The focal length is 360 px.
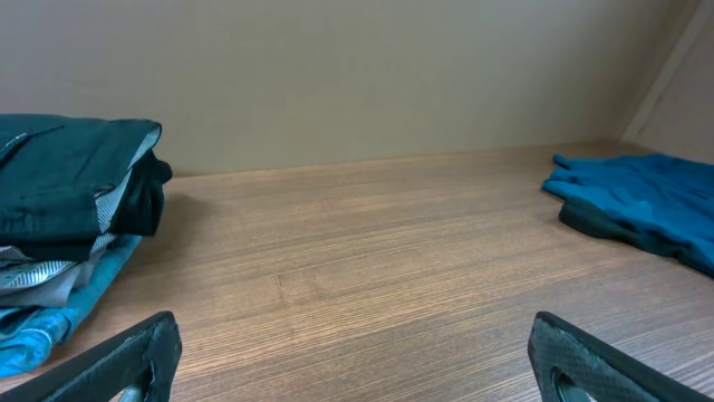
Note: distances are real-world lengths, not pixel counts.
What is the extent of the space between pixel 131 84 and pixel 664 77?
1084 mm

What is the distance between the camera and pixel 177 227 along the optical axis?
1.460ft

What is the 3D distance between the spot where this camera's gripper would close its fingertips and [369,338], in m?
0.24

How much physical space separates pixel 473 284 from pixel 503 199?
236 mm

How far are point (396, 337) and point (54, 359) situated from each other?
10.73 inches

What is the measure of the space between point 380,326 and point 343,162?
383 mm

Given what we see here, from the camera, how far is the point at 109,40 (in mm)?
451

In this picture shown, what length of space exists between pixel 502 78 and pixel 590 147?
0.33 metres

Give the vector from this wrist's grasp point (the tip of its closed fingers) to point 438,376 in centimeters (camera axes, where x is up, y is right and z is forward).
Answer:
(-10.5, 6.6, 19.2)

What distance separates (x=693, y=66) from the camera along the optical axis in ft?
2.57

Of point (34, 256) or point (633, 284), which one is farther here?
point (633, 284)

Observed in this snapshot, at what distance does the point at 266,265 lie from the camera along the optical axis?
1.294 ft

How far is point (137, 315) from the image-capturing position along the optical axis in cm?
32.0

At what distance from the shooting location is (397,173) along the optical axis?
637 mm

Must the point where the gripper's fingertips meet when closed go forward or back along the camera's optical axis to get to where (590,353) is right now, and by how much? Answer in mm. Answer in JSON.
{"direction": "back", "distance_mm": 24}

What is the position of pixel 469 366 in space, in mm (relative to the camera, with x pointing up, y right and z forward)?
(-136, 92, 298)

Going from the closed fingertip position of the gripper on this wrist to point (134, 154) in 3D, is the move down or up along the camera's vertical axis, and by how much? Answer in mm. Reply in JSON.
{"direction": "up", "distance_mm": 83}

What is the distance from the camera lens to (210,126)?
54.7cm

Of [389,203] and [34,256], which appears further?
[389,203]

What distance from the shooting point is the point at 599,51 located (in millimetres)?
750

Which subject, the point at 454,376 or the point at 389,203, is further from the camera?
the point at 389,203

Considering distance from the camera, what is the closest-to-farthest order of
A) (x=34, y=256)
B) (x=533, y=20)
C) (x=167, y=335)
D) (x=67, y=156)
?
(x=167, y=335)
(x=34, y=256)
(x=67, y=156)
(x=533, y=20)

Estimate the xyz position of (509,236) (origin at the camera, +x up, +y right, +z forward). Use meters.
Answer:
(-0.045, 0.201, 0.480)

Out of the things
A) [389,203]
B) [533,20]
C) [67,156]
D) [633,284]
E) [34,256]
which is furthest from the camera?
[533,20]

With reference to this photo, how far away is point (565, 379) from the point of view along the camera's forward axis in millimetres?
81

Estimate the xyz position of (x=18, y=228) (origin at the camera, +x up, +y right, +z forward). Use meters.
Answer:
(-0.019, -0.249, 0.263)

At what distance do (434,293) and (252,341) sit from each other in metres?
0.18
